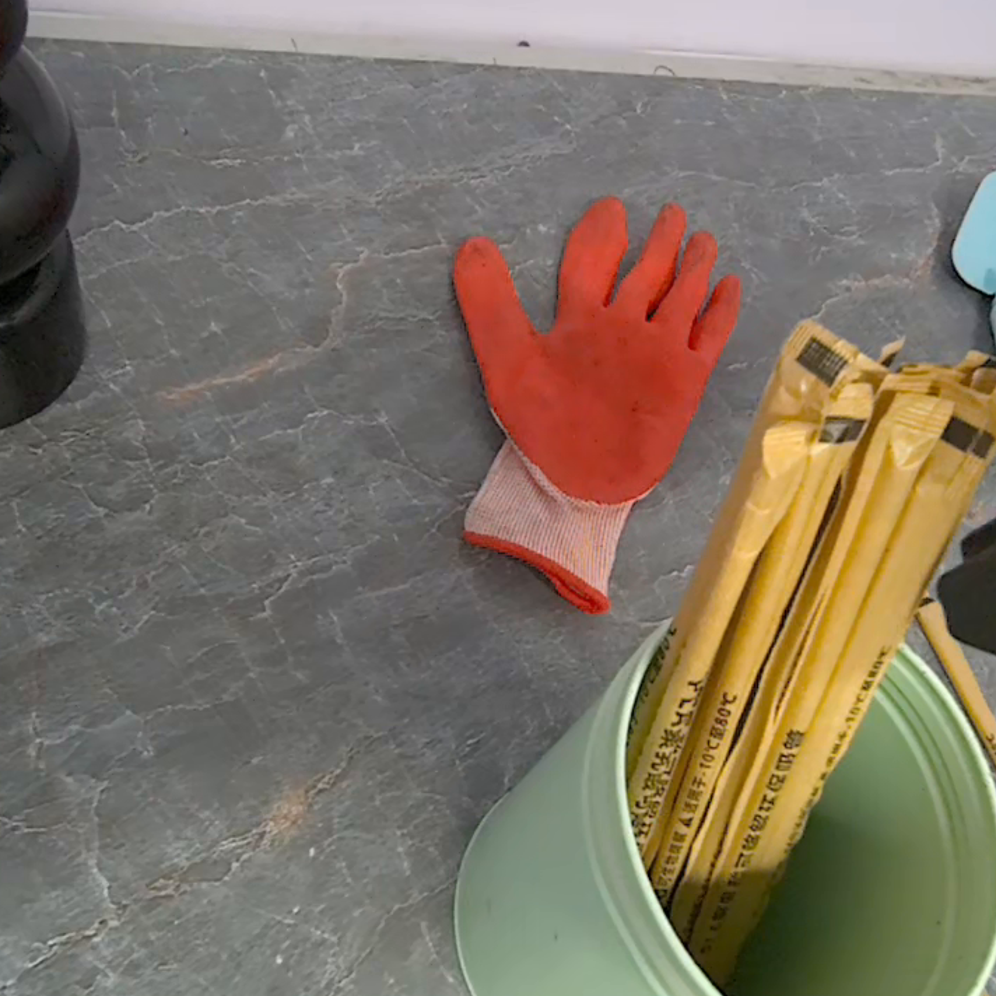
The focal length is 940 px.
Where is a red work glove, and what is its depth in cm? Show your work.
Position in the image: (589, 389)
Opposite edges: (469, 336), (684, 432)
Size in the image = √((684 - 469)² + (432 - 336)²) = 235 px
Actual size ≈ 10.7 cm
Distance from the camera = focal length · actual size / size in the image = 940 · 10.7 / 235 = 42.8 cm
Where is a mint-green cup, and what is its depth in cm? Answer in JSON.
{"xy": [897, 820], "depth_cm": 23.5}
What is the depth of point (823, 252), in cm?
55.1
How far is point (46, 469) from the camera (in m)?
0.355
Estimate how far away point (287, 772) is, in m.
0.337
